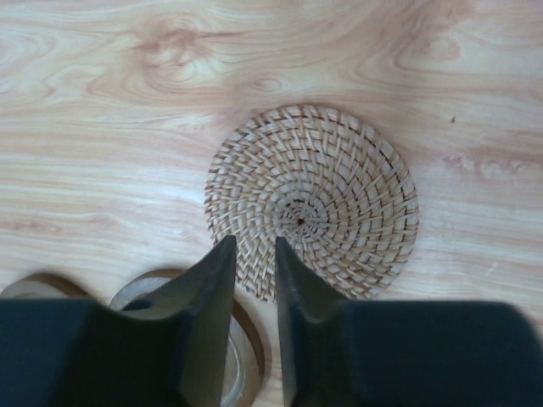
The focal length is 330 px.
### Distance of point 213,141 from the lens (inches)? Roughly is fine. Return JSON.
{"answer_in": 7}

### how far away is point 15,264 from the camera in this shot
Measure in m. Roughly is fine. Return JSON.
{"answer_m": 0.25}

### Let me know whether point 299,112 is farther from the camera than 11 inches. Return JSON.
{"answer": false}

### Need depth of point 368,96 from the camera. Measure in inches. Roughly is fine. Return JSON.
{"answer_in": 6}

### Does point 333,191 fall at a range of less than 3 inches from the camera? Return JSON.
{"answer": false}

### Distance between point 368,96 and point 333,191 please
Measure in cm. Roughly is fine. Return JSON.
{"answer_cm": 5}

